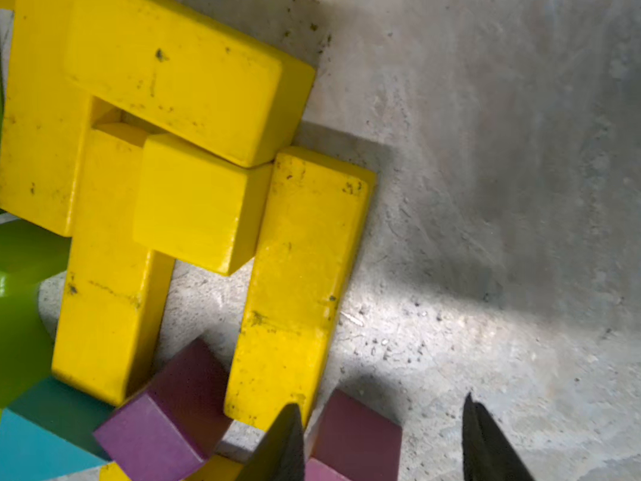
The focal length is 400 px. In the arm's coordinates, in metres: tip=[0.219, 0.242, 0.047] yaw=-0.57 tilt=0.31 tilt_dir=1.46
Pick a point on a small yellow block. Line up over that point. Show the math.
Small yellow block: at (322, 190)
Going straight down, the gripper lands at: (395, 322)
Offset right in the image ≈ -0.021 m
Offset up in the image ≈ 0.047 m
Image right, in the arm's axes = (cos(yaw), sin(yaw)) = (cos(-0.57), sin(-0.57)) = (0.842, -0.540)
Image up, in the arm's axes = (-sin(yaw), cos(yaw)) = (0.540, 0.842)
Move = offset right · image right + offset up · image up = -0.021 · (0.842, -0.540) + 0.047 · (0.540, 0.842) = (0.008, 0.051) m
New position = tip + move = (0.219, 0.242) + (0.008, 0.051) = (0.227, 0.293) m
Distance to move = √(0.008² + 0.051²) = 0.052 m
Lined up already (within 0.02 m)? 0.052 ≥ 0.02, so no
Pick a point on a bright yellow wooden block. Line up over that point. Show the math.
Bright yellow wooden block: at (171, 65)
Going straight down, the gripper lands at: (395, 322)
Offset right in the image ≈ -0.058 m
Offset up in the image ≈ 0.079 m
Image right, in the arm's axes = (cos(yaw), sin(yaw)) = (cos(-0.57), sin(-0.57)) = (0.842, -0.540)
Image up, in the arm's axes = (-sin(yaw), cos(yaw)) = (0.540, 0.842)
Move = offset right · image right + offset up · image up = -0.058 · (0.842, -0.540) + 0.079 · (0.540, 0.842) = (-0.006, 0.098) m
New position = tip + move = (0.219, 0.242) + (-0.006, 0.098) = (0.213, 0.340) m
Distance to move = √((-0.006)² + 0.098²) = 0.098 m
Lined up already (within 0.02 m)? 0.098 ≥ 0.02, so no
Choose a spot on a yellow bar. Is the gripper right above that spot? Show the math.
Yellow bar: at (115, 289)
Going straight down, the gripper lands at: (395, 322)
Offset right in the image ≈ -0.093 m
Offset up in the image ≈ 0.014 m
Image right, in the arm's axes = (cos(yaw), sin(yaw)) = (cos(-0.57), sin(-0.57)) = (0.842, -0.540)
Image up, in the arm's axes = (-sin(yaw), cos(yaw)) = (0.540, 0.842)
Move = offset right · image right + offset up · image up = -0.093 · (0.842, -0.540) + 0.014 · (0.540, 0.842) = (-0.071, 0.062) m
New position = tip + move = (0.219, 0.242) + (-0.071, 0.062) = (0.148, 0.304) m
Distance to move = √((-0.071)² + 0.062²) = 0.094 m
Lined up (within 0.02 m)? 0.094 ≥ 0.02, so no
